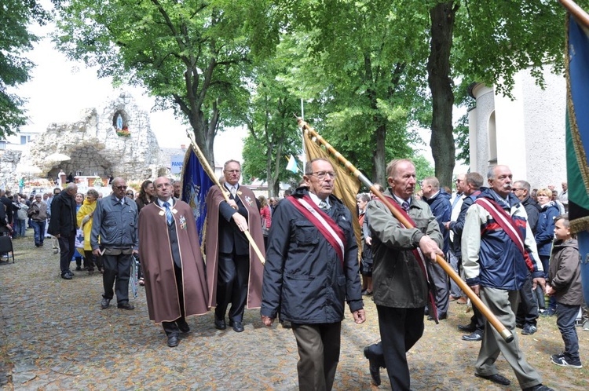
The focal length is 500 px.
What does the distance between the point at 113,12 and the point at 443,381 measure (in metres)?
18.4

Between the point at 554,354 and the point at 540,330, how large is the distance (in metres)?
1.17

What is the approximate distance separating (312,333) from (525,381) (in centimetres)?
195

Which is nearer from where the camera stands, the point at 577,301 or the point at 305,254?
the point at 305,254

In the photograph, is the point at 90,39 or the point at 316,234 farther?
the point at 90,39

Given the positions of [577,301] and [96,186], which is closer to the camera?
[577,301]

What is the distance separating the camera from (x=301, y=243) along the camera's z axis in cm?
381

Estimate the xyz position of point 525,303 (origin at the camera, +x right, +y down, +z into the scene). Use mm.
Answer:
(2828, 1321, 6113)

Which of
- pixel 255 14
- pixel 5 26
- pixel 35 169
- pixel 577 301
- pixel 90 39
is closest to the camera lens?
pixel 577 301

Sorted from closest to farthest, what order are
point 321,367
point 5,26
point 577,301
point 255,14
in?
1. point 321,367
2. point 577,301
3. point 255,14
4. point 5,26

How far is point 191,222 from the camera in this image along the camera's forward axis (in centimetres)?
661

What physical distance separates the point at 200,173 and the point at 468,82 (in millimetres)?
20404

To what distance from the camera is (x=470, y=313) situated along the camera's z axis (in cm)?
777

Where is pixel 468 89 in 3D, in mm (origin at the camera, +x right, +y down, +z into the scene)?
(9058, -5500, 26031)

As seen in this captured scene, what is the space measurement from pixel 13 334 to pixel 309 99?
18466 mm

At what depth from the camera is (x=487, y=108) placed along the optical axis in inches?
950

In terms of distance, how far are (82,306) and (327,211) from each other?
609 centimetres

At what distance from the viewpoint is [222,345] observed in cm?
603

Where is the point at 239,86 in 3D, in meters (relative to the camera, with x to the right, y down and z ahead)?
(-2.60, -5.11, 23.48)

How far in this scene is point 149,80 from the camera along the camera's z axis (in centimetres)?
2116

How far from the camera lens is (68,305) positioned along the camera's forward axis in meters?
8.56

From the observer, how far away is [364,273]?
909 cm

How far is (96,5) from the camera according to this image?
62.2 ft
